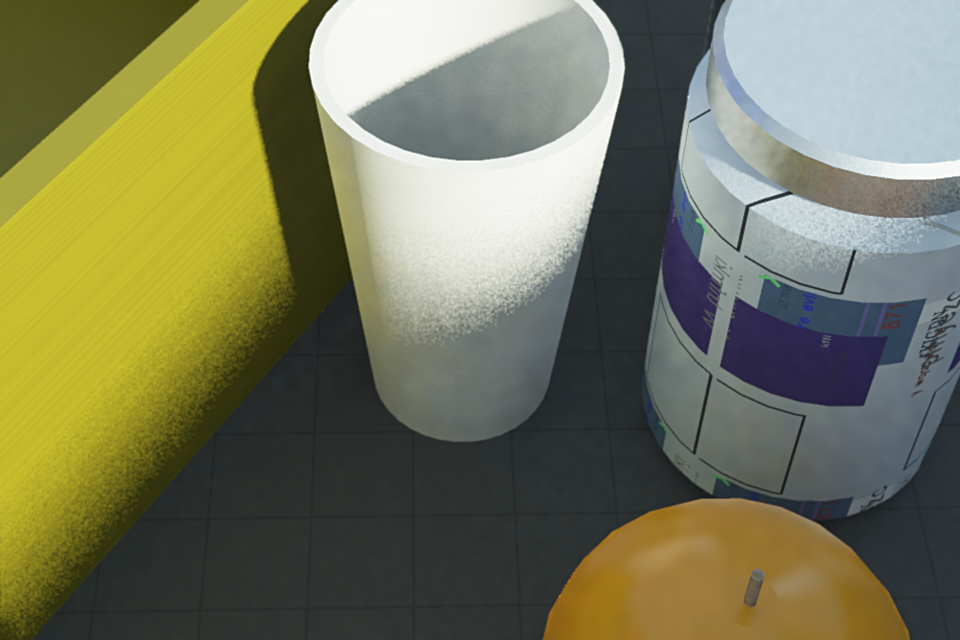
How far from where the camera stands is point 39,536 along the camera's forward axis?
1.197 ft

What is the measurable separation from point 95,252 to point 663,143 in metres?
0.208

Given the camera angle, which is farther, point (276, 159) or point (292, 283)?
point (292, 283)

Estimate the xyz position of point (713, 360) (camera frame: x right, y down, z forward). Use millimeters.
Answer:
(53, 9, 369)

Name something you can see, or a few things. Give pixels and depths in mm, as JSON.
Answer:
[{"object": "cup", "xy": [465, 228], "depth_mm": 343}]

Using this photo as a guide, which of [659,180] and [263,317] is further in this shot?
[659,180]

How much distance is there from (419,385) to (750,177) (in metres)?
0.109

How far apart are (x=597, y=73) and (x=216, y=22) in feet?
0.275

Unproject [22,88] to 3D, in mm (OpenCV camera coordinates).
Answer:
(-139, -70, 494)

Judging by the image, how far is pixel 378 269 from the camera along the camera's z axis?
36.8cm

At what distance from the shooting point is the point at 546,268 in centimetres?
36.6

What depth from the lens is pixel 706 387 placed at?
0.378 metres

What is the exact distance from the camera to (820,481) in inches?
15.20

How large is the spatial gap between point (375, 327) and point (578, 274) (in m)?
0.083

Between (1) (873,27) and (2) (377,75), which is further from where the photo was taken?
(2) (377,75)

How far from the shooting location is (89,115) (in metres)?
0.322

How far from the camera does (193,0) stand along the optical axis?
520 millimetres

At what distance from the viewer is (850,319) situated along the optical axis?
0.338 meters
